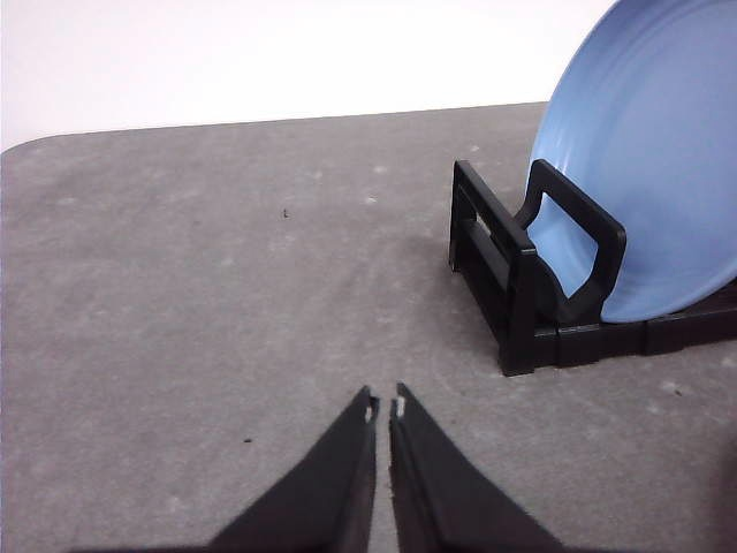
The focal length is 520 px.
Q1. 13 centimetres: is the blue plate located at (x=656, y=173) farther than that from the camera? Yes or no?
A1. yes

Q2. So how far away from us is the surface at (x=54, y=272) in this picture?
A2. 39.4 centimetres

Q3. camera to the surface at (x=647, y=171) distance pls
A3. 31.3 centimetres

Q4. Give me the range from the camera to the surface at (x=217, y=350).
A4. 31.3 centimetres

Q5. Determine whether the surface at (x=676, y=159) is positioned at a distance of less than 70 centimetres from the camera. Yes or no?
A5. yes

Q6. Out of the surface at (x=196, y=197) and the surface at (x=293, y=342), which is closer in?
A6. the surface at (x=293, y=342)

